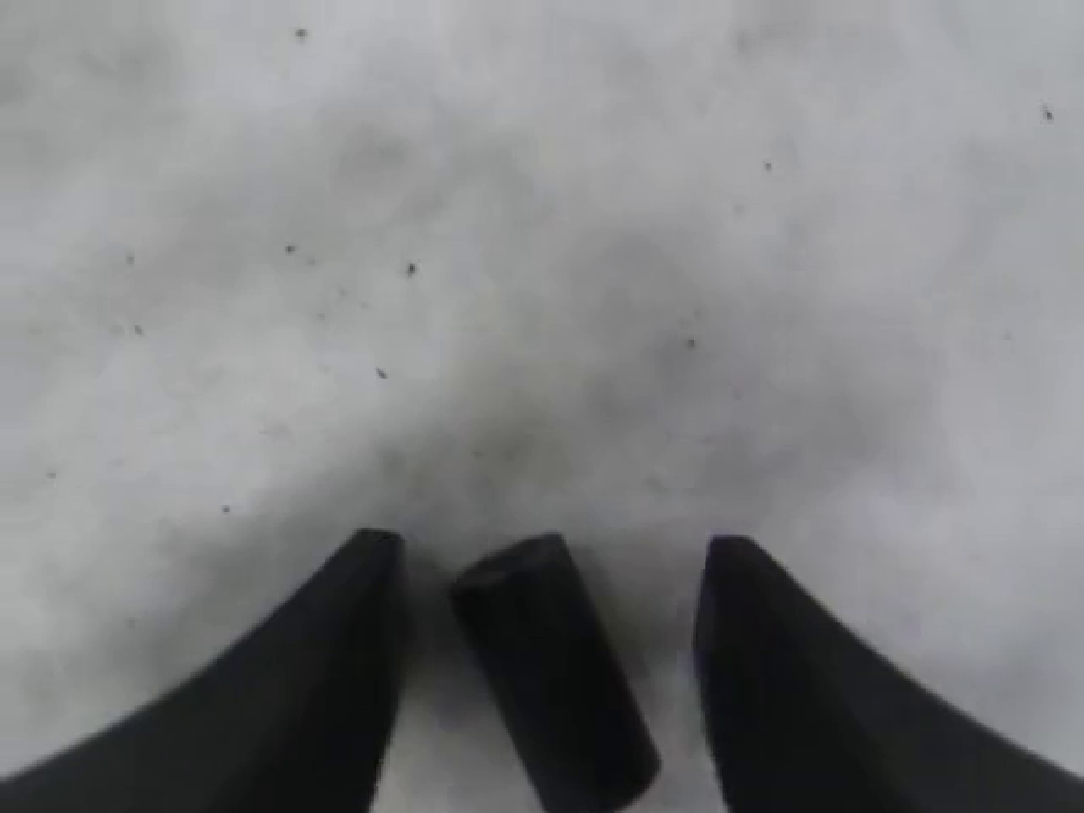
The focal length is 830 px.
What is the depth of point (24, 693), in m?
0.12
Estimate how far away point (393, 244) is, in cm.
13.1
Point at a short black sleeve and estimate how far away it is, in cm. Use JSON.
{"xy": [549, 678], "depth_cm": 11.2}
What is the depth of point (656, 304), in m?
0.14
